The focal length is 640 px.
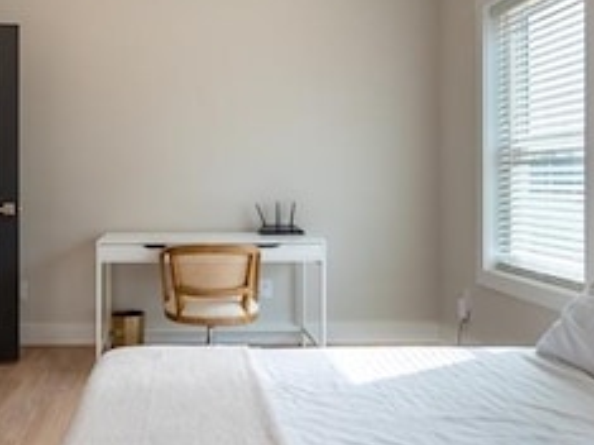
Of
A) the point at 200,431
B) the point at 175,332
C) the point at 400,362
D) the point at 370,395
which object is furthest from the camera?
the point at 175,332

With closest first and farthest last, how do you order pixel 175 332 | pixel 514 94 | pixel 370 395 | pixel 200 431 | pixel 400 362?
pixel 200 431 < pixel 370 395 < pixel 400 362 < pixel 514 94 < pixel 175 332

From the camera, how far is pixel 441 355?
7.40 ft

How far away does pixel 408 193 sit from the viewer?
4268 mm

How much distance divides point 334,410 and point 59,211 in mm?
2758

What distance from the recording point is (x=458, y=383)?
198 cm

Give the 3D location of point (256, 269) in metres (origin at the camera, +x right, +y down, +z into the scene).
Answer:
(-0.25, 0.24, 3.44)

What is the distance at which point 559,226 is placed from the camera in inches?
124

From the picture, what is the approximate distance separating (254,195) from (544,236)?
1.63 m

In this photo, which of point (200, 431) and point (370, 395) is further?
point (370, 395)

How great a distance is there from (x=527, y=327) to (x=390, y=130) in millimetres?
1480

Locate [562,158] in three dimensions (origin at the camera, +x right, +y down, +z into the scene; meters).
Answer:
(1.12, -0.30, 3.09)

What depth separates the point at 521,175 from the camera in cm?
345

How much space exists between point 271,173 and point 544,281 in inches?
64.8

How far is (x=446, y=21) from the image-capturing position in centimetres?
412

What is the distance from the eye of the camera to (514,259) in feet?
11.7

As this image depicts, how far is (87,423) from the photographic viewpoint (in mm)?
1404

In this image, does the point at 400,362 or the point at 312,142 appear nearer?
the point at 400,362

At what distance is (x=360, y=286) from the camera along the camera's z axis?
4247mm

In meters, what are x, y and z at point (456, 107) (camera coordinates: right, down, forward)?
(0.89, -0.70, 4.02)

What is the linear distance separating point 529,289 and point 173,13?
2.52 m

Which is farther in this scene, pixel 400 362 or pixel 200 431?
pixel 400 362

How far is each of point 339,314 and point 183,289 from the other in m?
1.27
